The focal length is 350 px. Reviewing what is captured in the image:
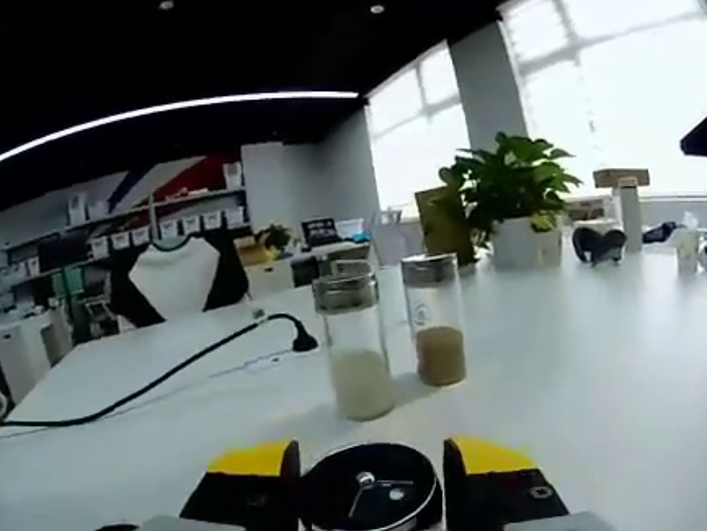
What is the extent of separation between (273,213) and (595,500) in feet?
17.273

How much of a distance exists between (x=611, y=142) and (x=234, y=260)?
2359 mm

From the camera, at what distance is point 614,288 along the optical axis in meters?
0.489

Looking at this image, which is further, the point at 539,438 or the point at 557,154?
the point at 557,154

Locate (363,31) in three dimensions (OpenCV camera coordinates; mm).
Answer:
(60, -2393, 2916)

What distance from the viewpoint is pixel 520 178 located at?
2.574 ft

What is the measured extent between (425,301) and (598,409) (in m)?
0.182

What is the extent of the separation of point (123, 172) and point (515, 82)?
5.239 m

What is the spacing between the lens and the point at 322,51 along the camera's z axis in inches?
127.12

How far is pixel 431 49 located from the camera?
2954 millimetres

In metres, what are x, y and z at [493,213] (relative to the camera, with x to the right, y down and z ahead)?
(0.364, -0.141, 0.837)

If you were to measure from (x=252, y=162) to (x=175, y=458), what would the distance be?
533.9 centimetres

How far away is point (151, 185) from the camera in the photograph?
448.7 centimetres

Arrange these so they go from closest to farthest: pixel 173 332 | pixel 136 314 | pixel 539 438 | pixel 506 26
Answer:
pixel 539 438, pixel 173 332, pixel 136 314, pixel 506 26

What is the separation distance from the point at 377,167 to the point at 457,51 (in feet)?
6.399

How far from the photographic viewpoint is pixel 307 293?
3.221 feet

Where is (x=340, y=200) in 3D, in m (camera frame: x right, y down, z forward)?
(-0.209, -1.026, 5.319)

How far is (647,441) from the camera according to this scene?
14.4cm

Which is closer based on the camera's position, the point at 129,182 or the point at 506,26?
the point at 506,26

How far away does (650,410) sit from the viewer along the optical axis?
0.172 m

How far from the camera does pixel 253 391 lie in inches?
14.28

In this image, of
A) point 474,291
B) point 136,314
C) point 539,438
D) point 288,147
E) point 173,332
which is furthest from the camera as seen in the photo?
point 288,147

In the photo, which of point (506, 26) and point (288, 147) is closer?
point (506, 26)
